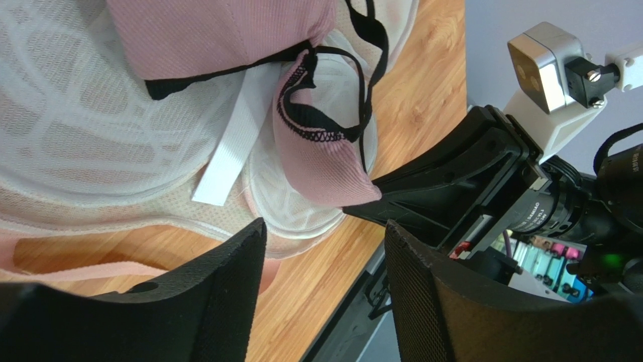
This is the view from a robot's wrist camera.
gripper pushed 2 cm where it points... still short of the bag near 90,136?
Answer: Yes
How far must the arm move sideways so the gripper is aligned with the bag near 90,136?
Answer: Close to 0.119 m left.
